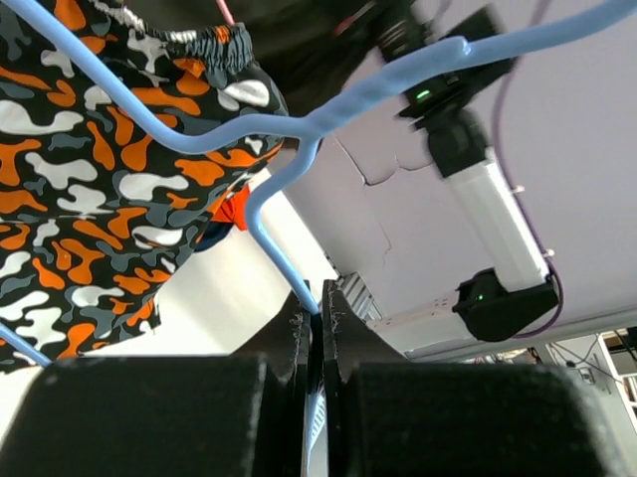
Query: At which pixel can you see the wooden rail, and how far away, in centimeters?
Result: Not found
